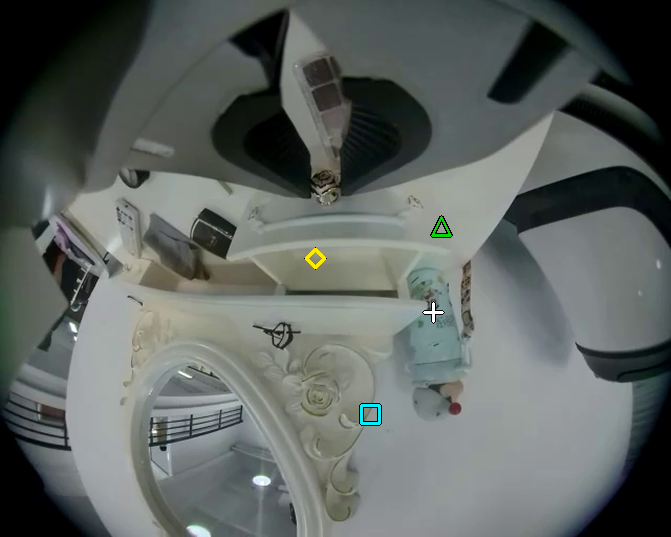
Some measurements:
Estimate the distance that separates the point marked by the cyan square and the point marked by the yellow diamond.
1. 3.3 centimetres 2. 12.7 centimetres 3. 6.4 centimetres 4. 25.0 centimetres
4
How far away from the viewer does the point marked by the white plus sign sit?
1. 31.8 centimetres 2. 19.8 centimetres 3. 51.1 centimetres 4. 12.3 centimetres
2
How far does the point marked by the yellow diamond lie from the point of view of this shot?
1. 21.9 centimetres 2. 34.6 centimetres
1
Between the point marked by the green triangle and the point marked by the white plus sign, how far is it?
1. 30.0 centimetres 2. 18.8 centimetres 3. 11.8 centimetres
3
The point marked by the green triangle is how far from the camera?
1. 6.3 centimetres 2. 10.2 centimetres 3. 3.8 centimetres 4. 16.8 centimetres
4
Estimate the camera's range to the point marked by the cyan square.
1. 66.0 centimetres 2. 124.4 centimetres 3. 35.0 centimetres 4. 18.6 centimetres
4
